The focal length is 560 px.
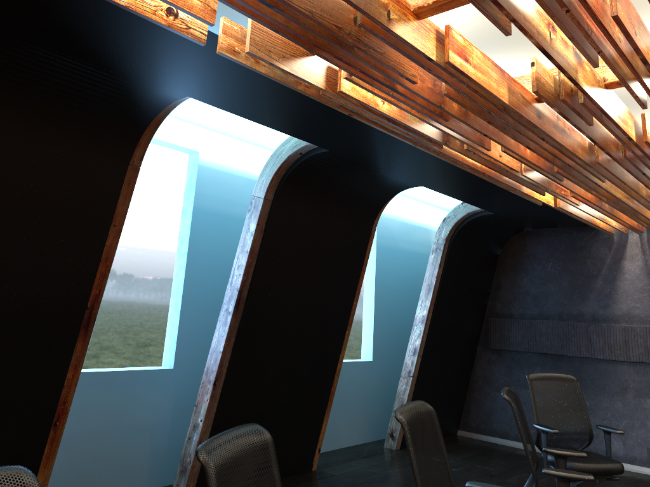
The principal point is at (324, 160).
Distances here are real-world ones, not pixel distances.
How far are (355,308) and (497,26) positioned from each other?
4479 mm

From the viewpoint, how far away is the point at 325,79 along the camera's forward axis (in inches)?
126

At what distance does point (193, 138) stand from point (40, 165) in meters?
2.44

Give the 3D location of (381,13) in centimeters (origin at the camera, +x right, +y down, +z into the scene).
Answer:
(25, -65, 246)

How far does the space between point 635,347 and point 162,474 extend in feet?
19.2

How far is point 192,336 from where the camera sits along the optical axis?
5697 mm

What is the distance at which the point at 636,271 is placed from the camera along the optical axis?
7.36 meters

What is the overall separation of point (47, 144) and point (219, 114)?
86.1 inches

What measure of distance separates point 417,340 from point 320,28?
582 cm

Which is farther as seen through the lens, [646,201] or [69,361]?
[646,201]

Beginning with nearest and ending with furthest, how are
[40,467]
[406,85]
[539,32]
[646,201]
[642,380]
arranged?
[539,32]
[406,85]
[40,467]
[646,201]
[642,380]

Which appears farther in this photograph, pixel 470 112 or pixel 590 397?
pixel 590 397

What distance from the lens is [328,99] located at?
343cm

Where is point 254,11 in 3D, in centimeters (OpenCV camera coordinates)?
(-30, -64, 239)

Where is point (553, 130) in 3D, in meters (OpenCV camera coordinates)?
(1.56, -0.20, 3.80)

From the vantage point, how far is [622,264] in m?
7.49

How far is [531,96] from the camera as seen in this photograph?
3568mm

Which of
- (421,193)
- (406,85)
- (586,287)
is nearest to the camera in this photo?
(406,85)

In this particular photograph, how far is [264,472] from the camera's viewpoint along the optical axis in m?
2.15

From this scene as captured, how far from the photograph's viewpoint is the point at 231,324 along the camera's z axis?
4999mm

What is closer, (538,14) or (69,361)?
(538,14)

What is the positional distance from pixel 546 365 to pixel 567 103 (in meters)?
5.87

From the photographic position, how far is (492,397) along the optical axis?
820 centimetres
